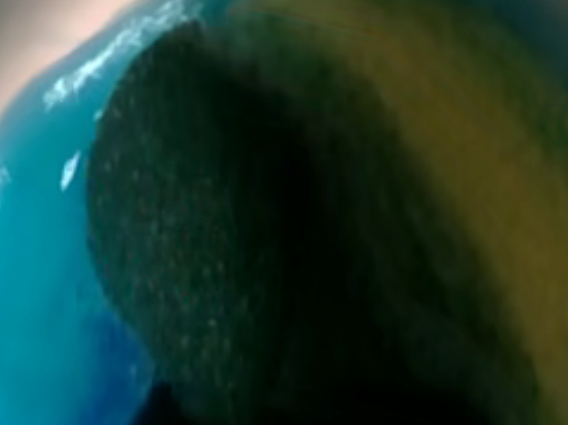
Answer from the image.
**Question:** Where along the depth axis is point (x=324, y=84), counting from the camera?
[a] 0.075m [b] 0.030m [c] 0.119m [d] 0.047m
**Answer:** [a]

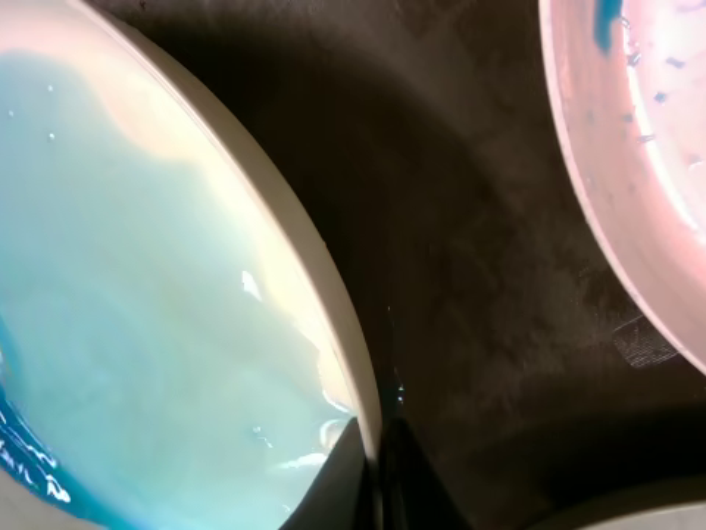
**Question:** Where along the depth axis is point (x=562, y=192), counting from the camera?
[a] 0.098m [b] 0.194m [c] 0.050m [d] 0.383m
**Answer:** [a]

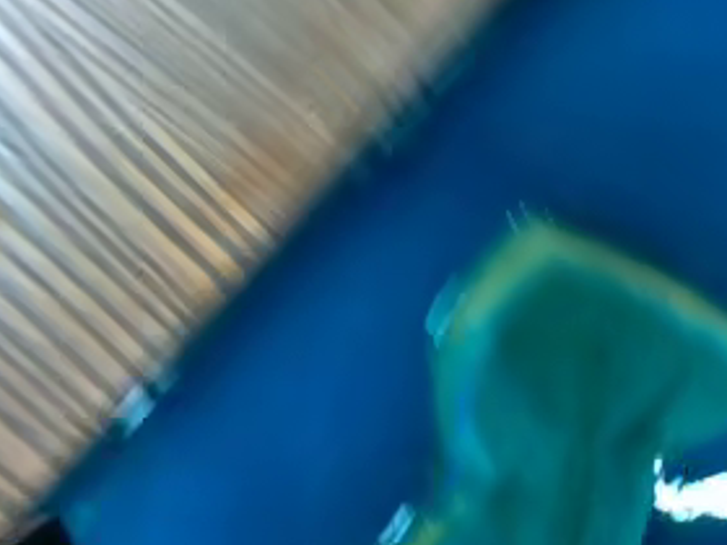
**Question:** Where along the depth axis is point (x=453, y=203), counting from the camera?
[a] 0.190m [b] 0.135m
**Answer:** [a]

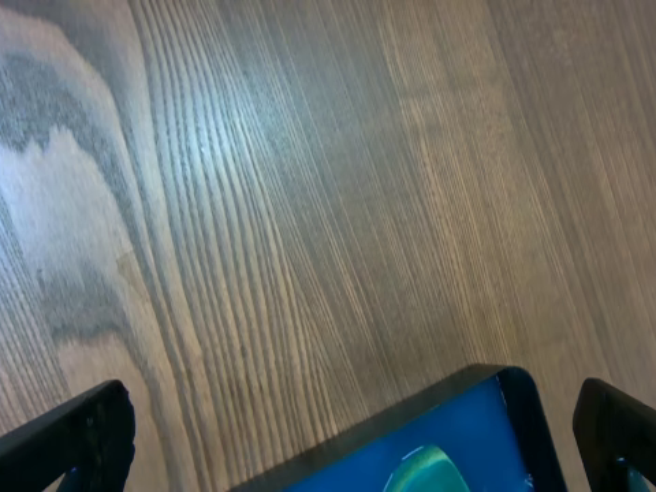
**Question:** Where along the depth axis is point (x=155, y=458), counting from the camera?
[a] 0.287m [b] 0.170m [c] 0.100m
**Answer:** [a]

